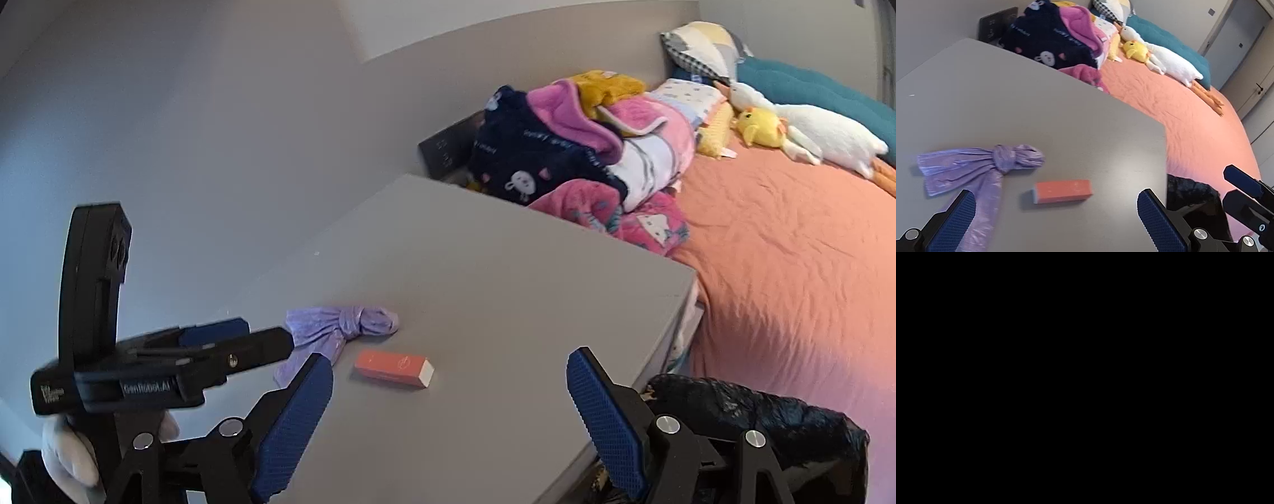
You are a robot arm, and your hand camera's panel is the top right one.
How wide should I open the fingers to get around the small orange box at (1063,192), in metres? 0.024 metres
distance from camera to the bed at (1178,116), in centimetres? 99.2 centimetres
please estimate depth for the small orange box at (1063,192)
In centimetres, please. 21.1 centimetres
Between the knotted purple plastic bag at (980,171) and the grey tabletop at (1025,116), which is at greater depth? the grey tabletop
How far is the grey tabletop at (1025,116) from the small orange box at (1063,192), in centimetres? 13.1 centimetres
